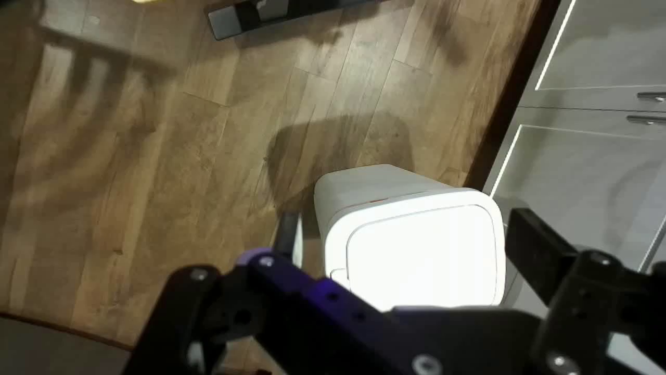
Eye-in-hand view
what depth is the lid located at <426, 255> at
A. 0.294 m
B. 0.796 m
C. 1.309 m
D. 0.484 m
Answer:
B. 0.796 m
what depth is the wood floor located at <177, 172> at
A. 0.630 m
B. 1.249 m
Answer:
B. 1.249 m
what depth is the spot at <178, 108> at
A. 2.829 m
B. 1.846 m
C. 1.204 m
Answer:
C. 1.204 m
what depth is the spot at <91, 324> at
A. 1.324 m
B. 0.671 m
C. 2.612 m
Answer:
A. 1.324 m
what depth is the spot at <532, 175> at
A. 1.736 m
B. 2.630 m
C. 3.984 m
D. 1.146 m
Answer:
D. 1.146 m
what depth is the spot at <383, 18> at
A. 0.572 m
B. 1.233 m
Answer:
B. 1.233 m
